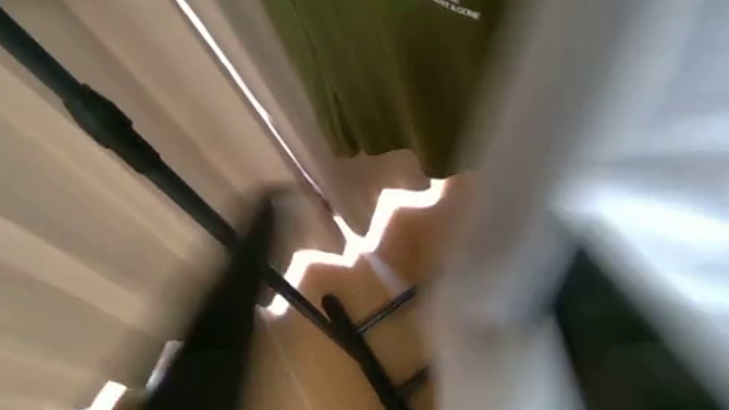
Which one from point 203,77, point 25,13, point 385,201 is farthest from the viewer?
point 385,201

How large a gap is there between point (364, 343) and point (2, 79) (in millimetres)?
826

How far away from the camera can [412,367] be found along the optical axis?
1.078 meters

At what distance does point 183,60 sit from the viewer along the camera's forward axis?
675mm

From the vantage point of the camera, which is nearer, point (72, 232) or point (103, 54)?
point (103, 54)

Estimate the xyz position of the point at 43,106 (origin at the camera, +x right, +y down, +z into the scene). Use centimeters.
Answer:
(-40.5, -12.4, 62.4)

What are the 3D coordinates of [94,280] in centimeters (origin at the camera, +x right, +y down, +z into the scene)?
(-48.2, 13.4, 87.8)

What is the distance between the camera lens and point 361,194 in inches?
41.76

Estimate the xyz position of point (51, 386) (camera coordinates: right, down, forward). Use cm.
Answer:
(-65.3, 37.9, 101.6)

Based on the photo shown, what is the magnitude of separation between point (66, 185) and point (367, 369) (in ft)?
2.245

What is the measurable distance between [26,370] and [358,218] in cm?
72.7

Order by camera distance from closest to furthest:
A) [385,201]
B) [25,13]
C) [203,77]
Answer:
[25,13] < [203,77] < [385,201]

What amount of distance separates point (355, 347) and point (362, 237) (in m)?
0.251

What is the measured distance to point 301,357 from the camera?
1.138 m

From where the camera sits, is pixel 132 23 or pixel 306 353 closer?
pixel 132 23

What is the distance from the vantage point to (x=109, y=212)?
2.597ft

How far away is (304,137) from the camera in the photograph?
0.866m

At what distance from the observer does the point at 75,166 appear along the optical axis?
0.700 meters

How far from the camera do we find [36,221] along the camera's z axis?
0.738m

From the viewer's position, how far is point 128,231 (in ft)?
2.752

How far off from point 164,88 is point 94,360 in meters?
0.664

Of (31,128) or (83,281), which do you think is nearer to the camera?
(31,128)

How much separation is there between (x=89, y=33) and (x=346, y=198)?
56.7 cm
